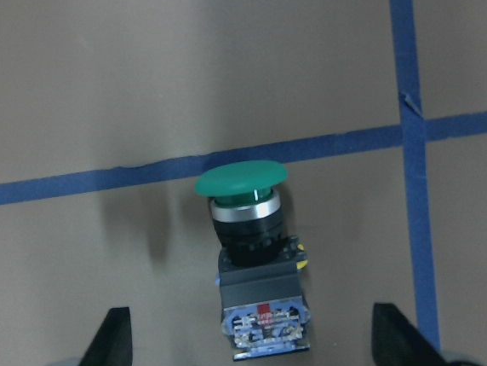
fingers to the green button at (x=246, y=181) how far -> approx. 5.5 centimetres
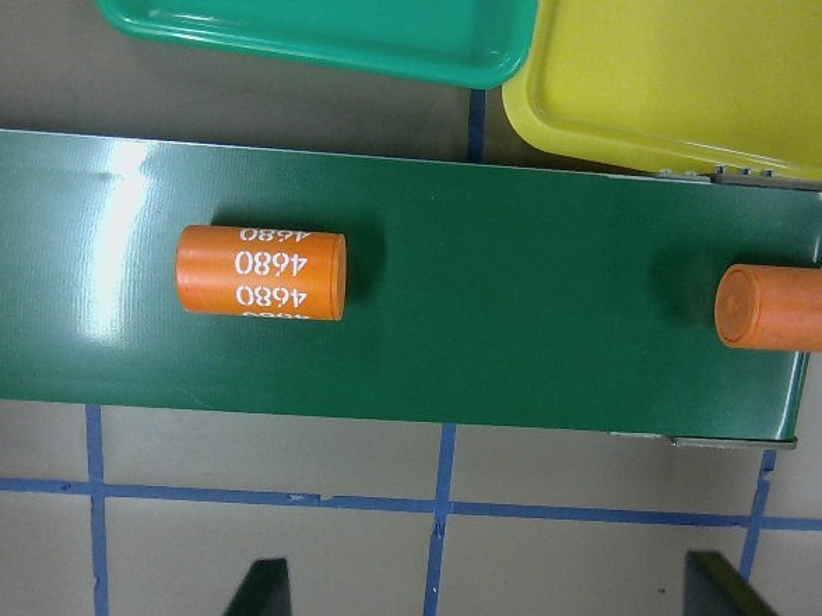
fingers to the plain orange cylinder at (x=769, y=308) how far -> approx. 25.0 centimetres
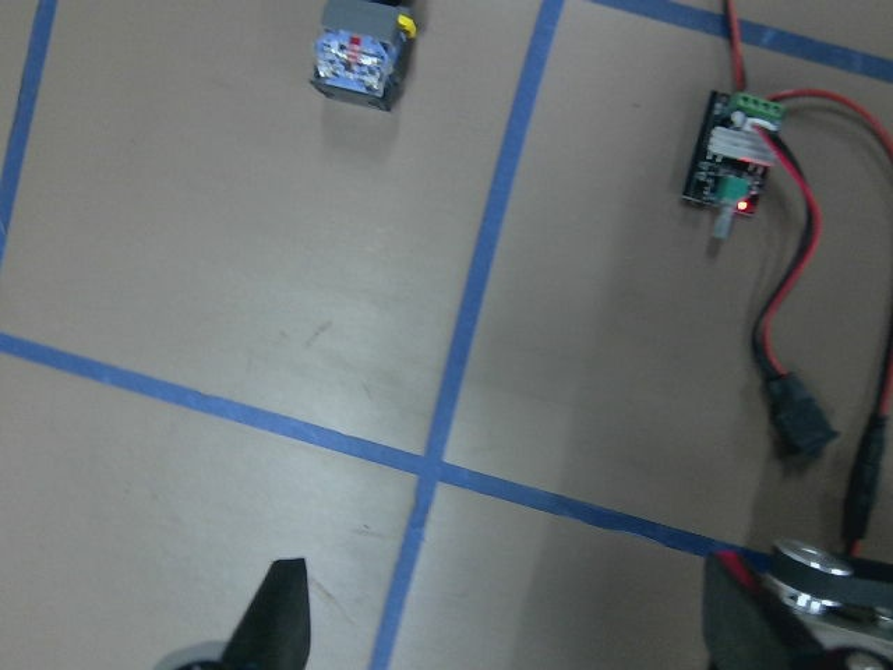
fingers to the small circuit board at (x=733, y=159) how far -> approx. 22.8 centimetres
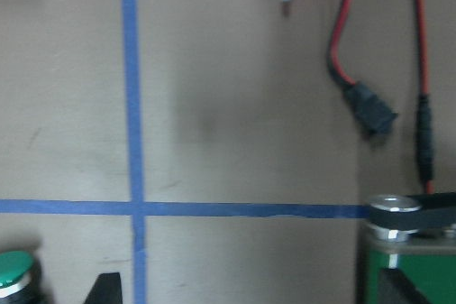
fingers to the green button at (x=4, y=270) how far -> approx. 19.6 centimetres
